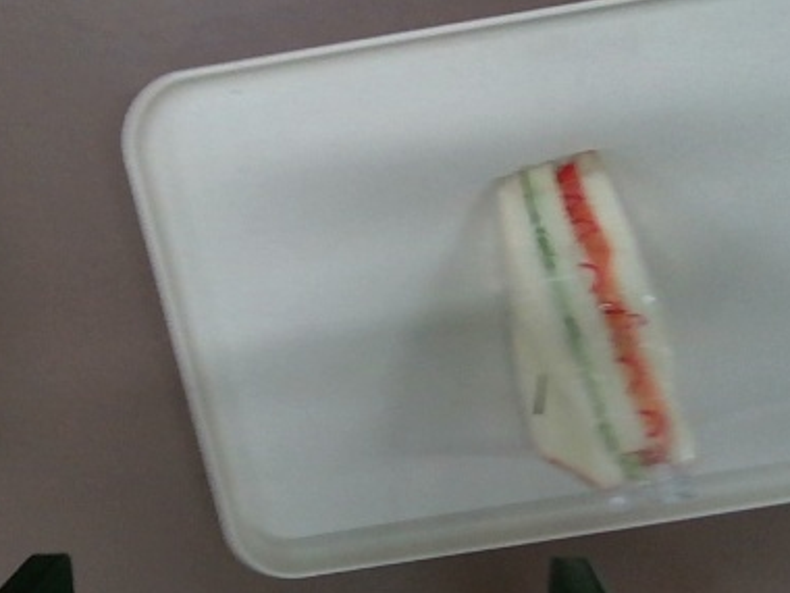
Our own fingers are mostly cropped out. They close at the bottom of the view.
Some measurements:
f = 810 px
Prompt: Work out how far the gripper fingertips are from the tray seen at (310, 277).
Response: 9.3 in

